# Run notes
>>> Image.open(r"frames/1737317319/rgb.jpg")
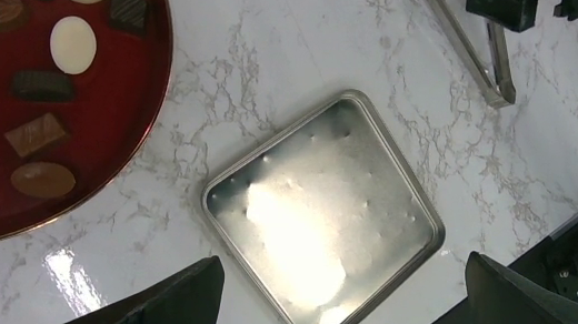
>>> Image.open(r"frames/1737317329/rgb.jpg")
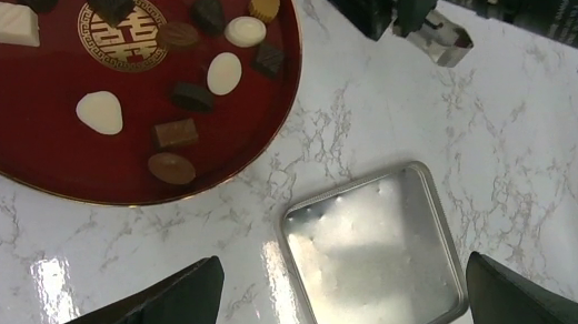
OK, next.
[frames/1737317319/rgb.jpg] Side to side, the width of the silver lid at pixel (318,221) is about 189 millimetres.
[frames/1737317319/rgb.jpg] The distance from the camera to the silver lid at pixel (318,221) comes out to 403 millimetres.
